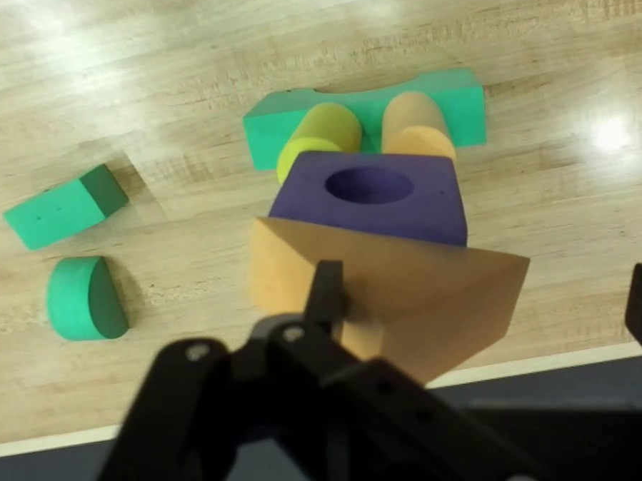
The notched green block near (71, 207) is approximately 3.7 centimetres in width.
